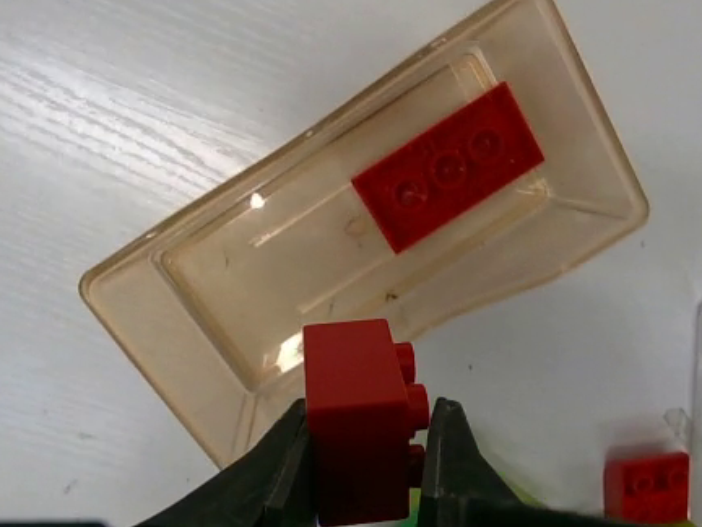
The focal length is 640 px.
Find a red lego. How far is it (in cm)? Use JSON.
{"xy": [356, 415], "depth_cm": 12.3}
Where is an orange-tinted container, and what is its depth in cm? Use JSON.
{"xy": [182, 300], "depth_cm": 25.5}
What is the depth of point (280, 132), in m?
0.24
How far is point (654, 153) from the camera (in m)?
0.26
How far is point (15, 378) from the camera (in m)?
0.26
